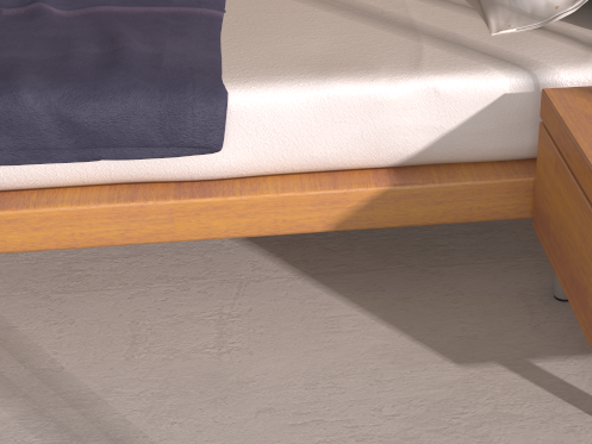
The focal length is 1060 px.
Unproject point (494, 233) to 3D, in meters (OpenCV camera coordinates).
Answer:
(0.57, 0.03, 3.00)

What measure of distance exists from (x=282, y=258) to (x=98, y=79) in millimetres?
727

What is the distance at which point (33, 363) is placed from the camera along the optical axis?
260 cm

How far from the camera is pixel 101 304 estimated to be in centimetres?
280

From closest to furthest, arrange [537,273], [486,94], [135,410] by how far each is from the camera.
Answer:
[135,410] → [486,94] → [537,273]

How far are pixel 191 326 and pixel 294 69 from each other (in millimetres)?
695

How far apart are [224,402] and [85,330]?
0.47 metres

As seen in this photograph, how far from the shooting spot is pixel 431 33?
282 cm

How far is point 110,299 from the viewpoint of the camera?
9.25 ft

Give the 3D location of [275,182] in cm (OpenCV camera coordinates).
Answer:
(-5, -10, 268)

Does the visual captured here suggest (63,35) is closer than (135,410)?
No

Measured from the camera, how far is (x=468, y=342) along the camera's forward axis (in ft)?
8.45

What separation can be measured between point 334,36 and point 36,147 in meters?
0.83

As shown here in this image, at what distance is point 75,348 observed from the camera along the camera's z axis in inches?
104

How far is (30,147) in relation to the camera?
8.45 feet

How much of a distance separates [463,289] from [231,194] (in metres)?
0.66

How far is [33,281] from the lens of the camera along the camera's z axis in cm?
291

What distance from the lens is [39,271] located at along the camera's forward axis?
9.68 ft

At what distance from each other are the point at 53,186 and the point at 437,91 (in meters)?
0.99

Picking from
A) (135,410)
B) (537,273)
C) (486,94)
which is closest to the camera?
(135,410)

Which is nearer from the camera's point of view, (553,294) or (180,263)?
(553,294)

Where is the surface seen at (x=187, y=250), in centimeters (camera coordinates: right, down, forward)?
(-30, 8, 301)

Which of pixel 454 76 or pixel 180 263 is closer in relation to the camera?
pixel 454 76
